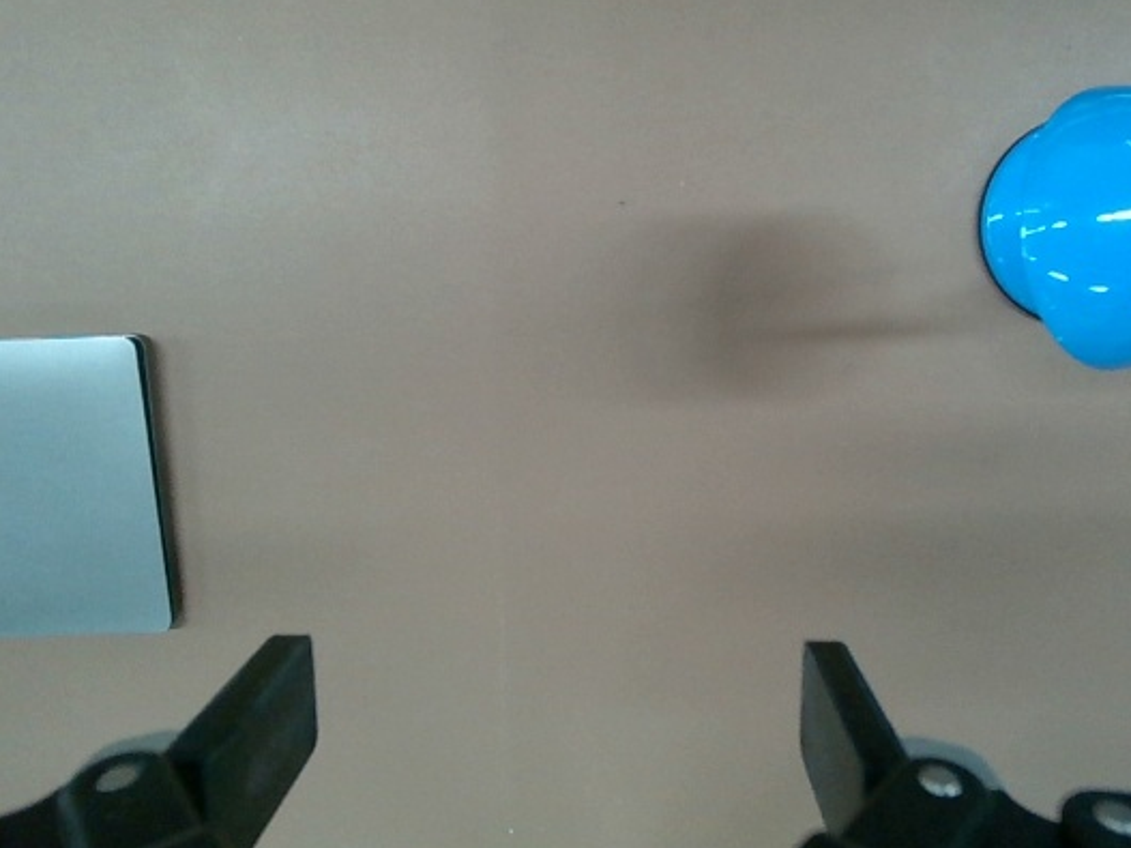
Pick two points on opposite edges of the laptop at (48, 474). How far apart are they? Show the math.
Actual size: about 20.9 cm
Edges: (44, 337), (53, 631)
Size in the image = sqrt((53 - 44)^2 + (631 - 337)^2) = 294 px
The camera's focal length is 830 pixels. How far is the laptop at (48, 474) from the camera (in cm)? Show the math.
Depth = focal length * actual size / size in the image = 830 * 20.9 / 294 = 59.0 cm
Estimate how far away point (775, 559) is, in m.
0.586
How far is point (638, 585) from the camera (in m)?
0.588
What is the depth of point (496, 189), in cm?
55.5
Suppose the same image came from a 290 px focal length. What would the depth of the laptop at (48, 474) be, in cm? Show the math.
Depth = focal length * actual size / size in the image = 290 * 20.9 / 294 = 20.6 cm
